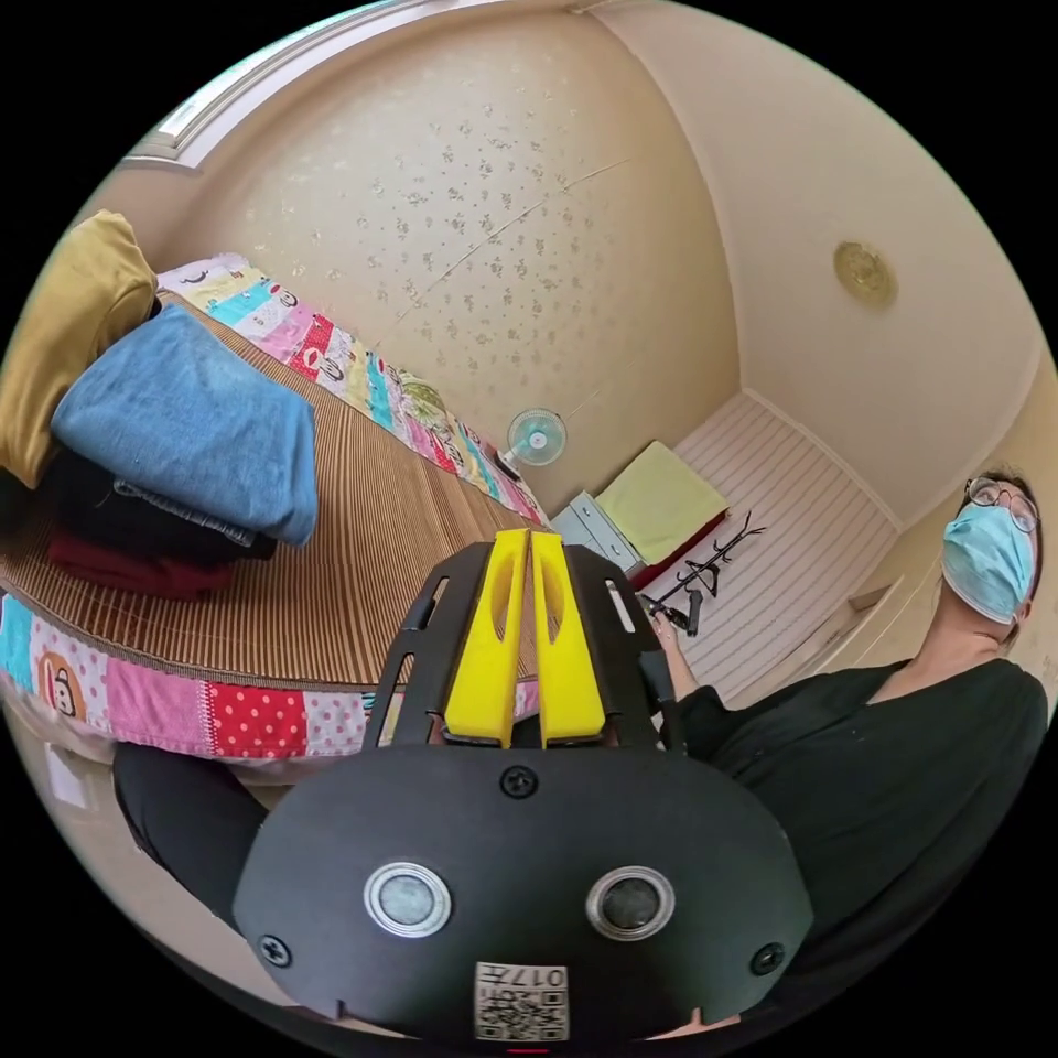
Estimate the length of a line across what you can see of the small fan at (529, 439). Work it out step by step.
Real size ≈ 43.0 cm
Opposite edges: (519, 413), (540, 465)
Size in pixels = √((540 − 519)² + (465 − 413)²) = 56 px
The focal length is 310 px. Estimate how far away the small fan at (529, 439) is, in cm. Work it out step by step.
Distance = focal length × real size ÷ size in pixels = 310 × 43.0 ÷ 56 = 238.0 cm
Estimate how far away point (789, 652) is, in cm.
247.0
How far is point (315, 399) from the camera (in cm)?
80.2
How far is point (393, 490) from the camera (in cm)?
90.0
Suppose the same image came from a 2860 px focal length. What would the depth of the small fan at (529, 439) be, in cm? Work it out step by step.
Distance = focal length × real size ÷ size in pixels = 2860 × 43.0 ÷ 56 = 2196.1 cm
